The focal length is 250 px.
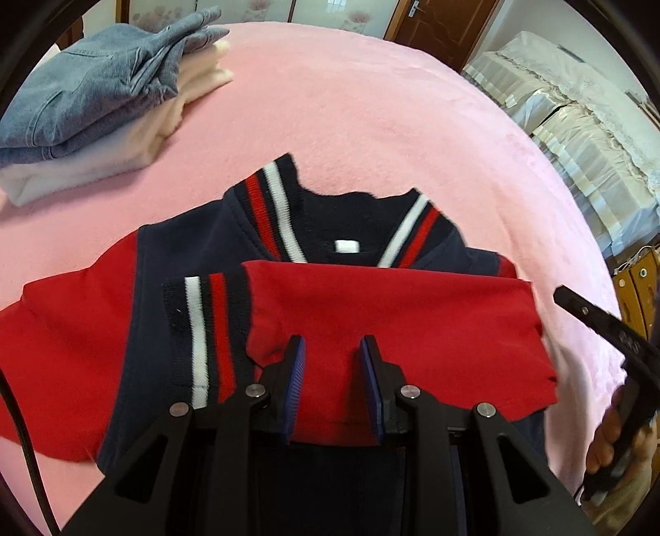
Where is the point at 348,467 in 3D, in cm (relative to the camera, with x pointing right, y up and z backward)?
(0.9, -8.9, -9.7)

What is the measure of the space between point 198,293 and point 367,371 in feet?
0.267

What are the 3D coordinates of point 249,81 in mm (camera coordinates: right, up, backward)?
(-114, 285, -267)

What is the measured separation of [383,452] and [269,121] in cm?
28.5

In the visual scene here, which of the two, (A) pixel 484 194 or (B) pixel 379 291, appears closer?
(B) pixel 379 291

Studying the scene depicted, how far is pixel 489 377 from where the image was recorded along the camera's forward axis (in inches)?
4.83

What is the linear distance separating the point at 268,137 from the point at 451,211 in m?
0.182

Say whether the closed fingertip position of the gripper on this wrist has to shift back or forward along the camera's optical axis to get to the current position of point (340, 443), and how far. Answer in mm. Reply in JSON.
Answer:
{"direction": "back", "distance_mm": 29}

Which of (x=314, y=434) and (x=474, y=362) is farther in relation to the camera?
(x=474, y=362)

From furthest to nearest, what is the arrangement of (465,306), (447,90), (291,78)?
(447,90) → (291,78) → (465,306)

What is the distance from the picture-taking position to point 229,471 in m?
0.044

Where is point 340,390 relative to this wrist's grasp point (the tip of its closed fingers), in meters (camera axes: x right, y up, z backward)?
(0.006, -0.016, 0.020)

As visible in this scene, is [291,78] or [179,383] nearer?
[179,383]

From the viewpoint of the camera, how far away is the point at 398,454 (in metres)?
0.103

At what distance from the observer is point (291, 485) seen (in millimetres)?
88

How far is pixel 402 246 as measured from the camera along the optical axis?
0.159m

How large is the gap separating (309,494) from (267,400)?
63 millimetres

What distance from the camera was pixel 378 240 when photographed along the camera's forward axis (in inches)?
6.27

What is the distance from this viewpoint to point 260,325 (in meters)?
0.109

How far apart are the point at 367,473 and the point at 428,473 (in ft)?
0.235

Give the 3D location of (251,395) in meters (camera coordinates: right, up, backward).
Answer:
(-0.025, -0.037, -0.073)

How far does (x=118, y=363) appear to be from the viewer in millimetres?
90

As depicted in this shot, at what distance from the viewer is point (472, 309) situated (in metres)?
0.148

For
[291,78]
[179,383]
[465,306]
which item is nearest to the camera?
[179,383]

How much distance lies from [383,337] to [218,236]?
0.332 feet

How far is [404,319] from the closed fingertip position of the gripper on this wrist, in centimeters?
4.4

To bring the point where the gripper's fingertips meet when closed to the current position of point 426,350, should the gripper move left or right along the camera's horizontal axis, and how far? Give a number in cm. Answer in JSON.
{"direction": "right", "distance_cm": 5.3}
